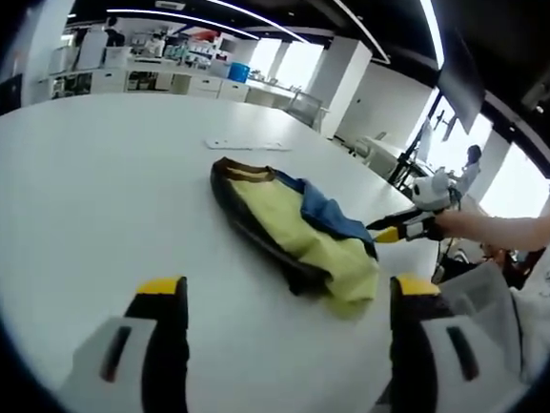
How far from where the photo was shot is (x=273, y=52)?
18.025ft

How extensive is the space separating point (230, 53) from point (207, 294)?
225.47 inches

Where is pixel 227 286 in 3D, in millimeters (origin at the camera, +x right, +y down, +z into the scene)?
(-57, 94, 220)

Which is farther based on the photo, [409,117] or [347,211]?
[409,117]

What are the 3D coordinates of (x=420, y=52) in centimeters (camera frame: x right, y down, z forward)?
(295.9, -312.9, 236.6)

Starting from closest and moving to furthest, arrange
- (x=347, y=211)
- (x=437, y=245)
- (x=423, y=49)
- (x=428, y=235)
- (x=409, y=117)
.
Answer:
(x=428, y=235)
(x=347, y=211)
(x=437, y=245)
(x=423, y=49)
(x=409, y=117)

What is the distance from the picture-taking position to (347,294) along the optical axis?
0.215 meters

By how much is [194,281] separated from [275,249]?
107mm

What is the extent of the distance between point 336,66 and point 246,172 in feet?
15.484

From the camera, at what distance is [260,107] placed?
1.067 m

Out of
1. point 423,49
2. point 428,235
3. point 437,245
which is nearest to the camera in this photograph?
point 428,235

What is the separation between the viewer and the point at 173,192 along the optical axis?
0.304 metres

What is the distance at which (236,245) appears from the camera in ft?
0.902

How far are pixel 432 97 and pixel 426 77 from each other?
1.819ft

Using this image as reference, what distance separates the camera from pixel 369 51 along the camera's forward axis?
134.05 inches

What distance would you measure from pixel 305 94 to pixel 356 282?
127.54 inches

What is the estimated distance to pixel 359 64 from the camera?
3568 millimetres

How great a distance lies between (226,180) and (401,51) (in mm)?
5107

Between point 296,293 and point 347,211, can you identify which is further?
point 347,211

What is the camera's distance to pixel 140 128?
42.1cm

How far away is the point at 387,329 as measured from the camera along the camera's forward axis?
0.750 ft

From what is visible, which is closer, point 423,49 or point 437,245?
point 437,245

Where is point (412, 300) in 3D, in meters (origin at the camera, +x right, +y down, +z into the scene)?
(0.064, 0.047, 0.072)
